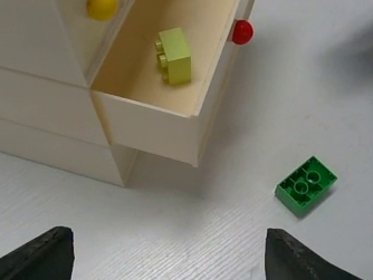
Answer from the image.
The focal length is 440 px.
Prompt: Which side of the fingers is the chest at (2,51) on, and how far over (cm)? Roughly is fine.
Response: About 11cm to the left, I think.

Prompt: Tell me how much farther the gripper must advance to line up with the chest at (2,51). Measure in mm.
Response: The chest at (2,51): 157mm.

